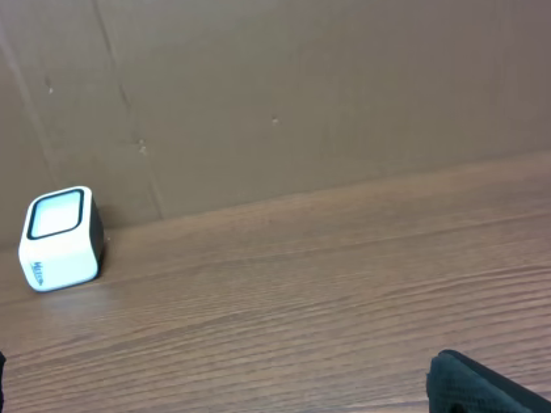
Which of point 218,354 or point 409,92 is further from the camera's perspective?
point 409,92

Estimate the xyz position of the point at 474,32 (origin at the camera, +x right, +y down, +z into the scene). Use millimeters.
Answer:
(245, -217, 563)

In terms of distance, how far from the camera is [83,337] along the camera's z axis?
16.09 inches

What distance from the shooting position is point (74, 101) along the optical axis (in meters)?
0.57

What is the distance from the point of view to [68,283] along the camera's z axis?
502mm

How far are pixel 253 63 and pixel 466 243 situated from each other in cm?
33.4

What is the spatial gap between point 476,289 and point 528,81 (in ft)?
1.14

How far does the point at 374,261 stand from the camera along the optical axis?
0.45 metres

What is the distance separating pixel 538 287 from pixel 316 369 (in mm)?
201

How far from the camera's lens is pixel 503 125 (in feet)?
2.03

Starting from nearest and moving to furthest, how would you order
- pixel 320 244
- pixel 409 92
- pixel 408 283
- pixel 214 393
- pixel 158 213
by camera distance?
pixel 214 393
pixel 408 283
pixel 320 244
pixel 409 92
pixel 158 213

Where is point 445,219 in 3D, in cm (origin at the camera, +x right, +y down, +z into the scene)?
(19.0, 1.5, 50.5)

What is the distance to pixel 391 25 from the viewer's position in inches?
21.80

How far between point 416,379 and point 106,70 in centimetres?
51.0

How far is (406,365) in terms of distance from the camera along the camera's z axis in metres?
0.32

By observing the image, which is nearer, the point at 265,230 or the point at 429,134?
the point at 265,230

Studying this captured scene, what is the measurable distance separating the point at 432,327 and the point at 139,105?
17.80 inches

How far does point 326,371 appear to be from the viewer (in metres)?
0.33

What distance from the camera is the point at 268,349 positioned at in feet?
1.18

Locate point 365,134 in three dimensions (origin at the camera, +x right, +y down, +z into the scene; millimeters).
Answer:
(123, -100, 613)

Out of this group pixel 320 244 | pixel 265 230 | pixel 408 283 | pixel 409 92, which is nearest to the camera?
pixel 408 283

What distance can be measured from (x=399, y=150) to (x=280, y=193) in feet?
0.59

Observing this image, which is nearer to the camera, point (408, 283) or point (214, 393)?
point (214, 393)
